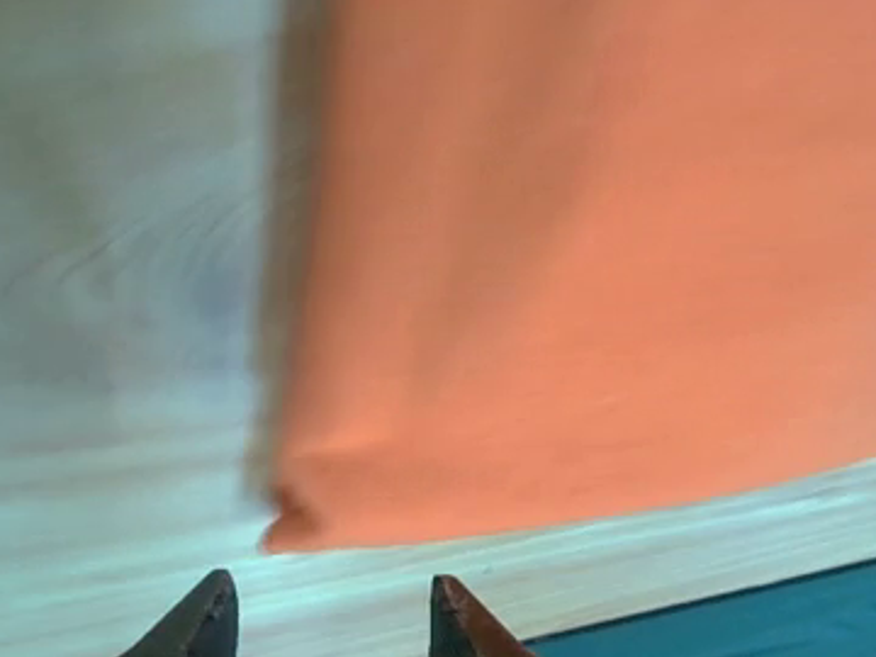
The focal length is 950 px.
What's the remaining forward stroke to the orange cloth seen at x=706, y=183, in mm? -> 56
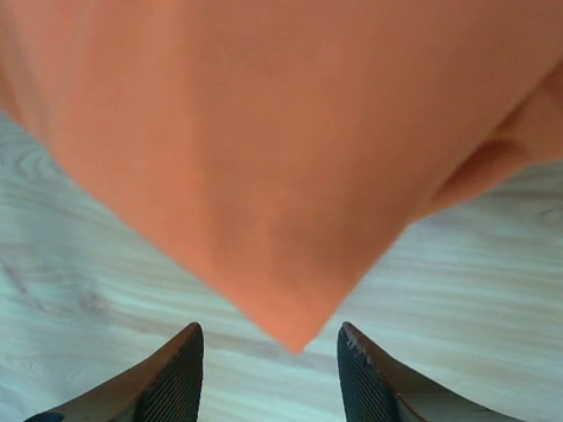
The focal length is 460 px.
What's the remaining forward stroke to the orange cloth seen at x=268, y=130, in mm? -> 48
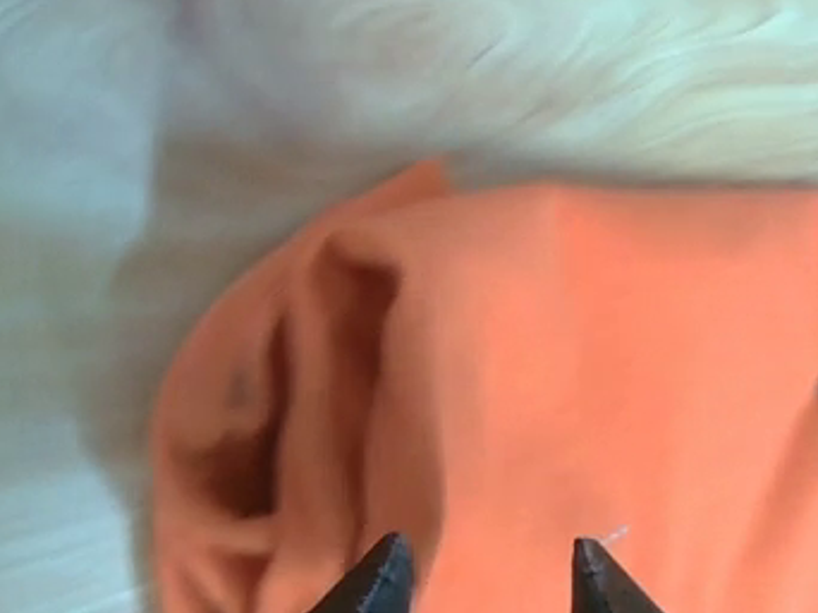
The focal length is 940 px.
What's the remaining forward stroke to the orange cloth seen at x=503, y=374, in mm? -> 40
